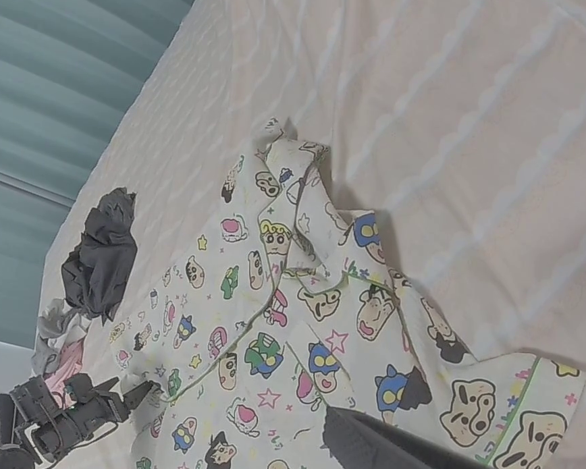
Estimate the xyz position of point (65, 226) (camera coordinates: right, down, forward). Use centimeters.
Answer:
(-108.3, -4.7, 144.1)

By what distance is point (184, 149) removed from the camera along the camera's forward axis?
76.0 centimetres

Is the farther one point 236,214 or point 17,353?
point 17,353

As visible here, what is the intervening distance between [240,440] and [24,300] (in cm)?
243.9

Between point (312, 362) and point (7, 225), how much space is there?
2050mm

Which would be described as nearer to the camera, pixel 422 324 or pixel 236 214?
pixel 422 324

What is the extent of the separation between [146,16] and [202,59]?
780 mm

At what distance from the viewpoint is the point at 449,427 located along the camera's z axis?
245 millimetres

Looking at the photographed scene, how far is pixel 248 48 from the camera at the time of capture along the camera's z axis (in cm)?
62.6

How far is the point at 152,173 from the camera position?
0.85 m

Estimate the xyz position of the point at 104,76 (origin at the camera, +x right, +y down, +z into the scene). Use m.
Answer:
(-0.819, -0.760, 1.381)

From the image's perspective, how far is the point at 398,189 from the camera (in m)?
0.37

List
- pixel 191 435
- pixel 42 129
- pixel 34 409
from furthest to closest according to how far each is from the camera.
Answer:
pixel 42 129
pixel 191 435
pixel 34 409

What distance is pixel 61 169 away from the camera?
1.55m

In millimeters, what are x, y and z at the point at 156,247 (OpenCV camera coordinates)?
(-279, 26, 688)

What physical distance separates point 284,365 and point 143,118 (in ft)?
3.29

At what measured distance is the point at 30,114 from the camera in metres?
1.30

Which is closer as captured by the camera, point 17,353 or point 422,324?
point 422,324

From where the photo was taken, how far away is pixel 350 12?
406 mm

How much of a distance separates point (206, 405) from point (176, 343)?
12.5cm

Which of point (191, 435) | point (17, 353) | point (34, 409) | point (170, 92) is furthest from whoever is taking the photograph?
point (17, 353)

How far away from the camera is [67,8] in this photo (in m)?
1.12

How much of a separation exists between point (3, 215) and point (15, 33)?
1046mm
